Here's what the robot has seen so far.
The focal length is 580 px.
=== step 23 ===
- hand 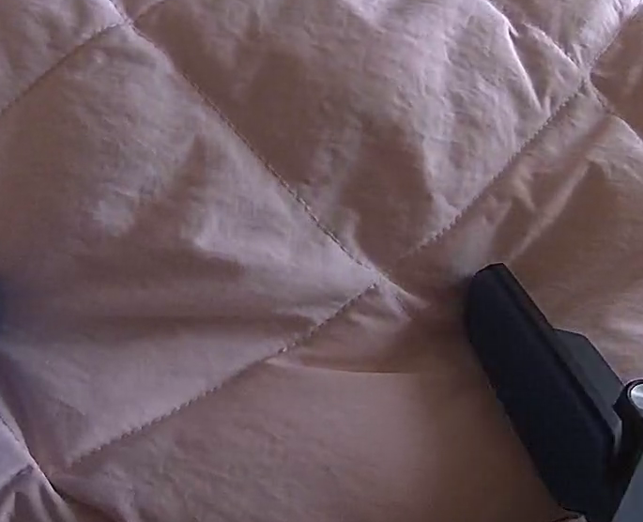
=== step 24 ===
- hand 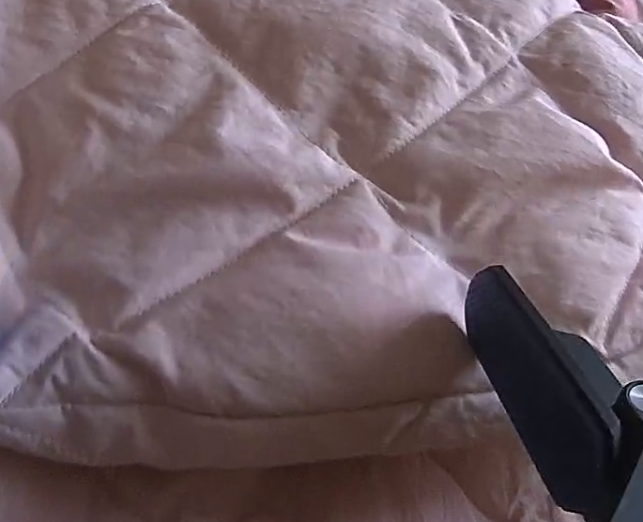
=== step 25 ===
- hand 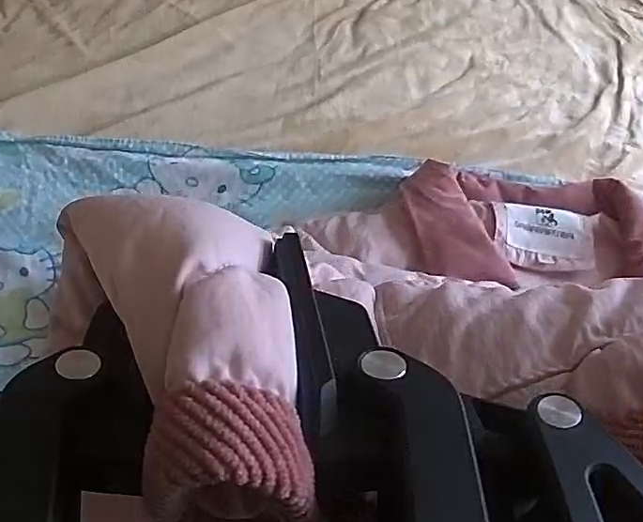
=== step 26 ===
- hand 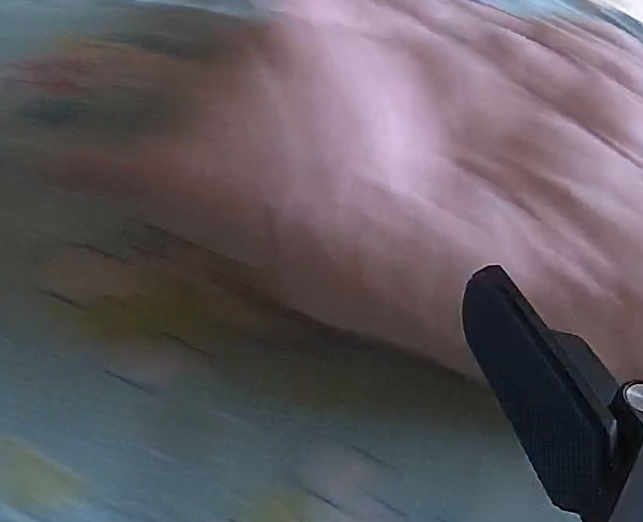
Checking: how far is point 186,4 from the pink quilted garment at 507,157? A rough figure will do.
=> Just about 30 cm.
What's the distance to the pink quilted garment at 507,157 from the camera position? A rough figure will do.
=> I'd say 23 cm.
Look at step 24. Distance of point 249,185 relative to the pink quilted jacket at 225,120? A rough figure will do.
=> ~2 cm
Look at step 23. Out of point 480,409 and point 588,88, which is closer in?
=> Should be point 480,409.
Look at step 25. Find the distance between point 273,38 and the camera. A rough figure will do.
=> Depth: 65 cm.
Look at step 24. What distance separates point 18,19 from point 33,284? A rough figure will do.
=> Around 7 cm, point to point.
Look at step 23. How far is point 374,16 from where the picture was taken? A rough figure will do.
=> Around 11 cm.
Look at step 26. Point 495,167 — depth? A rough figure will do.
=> The depth is 22 cm.
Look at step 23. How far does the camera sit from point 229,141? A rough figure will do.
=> I'd say 10 cm.
